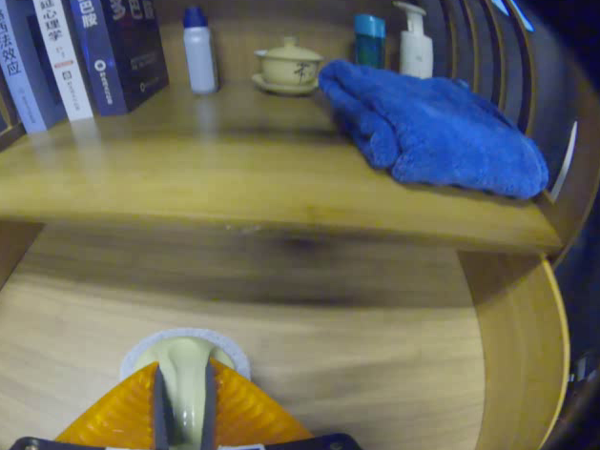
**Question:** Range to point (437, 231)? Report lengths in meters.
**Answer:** About 0.173m.

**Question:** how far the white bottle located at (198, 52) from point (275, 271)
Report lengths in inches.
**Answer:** About 11.2in.

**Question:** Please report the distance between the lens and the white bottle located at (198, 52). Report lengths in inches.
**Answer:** About 11.6in.

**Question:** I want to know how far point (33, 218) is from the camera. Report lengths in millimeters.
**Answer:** About 143mm.

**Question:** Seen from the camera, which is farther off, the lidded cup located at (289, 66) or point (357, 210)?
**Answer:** The lidded cup located at (289, 66).

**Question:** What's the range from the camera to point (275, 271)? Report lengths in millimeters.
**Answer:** About 260mm.

